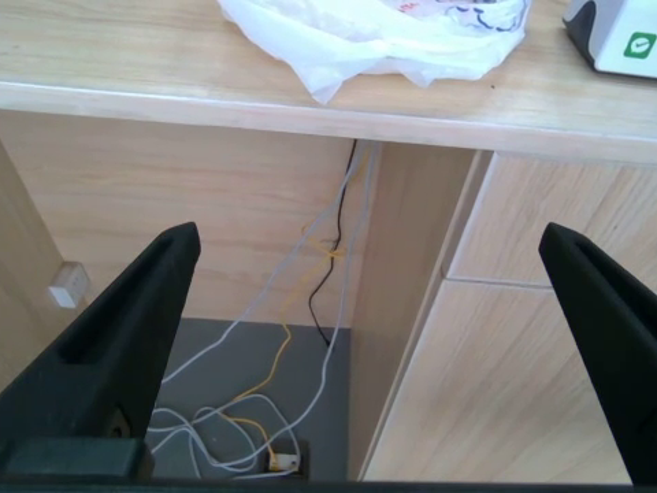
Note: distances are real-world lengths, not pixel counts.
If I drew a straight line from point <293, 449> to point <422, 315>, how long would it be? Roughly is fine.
78 cm
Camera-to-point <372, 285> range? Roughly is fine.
I'd say 83 cm.
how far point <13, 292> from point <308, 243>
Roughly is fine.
Just about 63 cm.
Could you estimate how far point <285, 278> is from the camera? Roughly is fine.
I'd say 115 cm.
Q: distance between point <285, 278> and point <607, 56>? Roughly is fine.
I'd say 91 cm.
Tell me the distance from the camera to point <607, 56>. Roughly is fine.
I'd say 33 cm.
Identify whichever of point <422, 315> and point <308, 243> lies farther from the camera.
My answer is point <308, 243>.
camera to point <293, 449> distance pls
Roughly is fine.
I'd say 106 cm.
